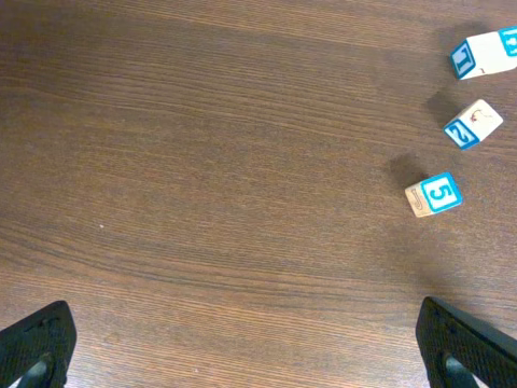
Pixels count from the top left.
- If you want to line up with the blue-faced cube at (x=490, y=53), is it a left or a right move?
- Right.
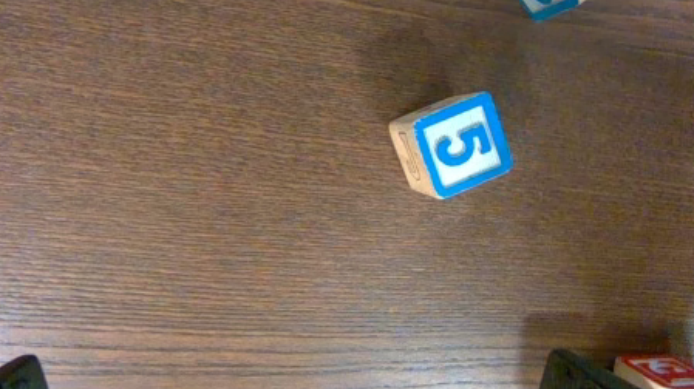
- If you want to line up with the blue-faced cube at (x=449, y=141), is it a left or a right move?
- Right.
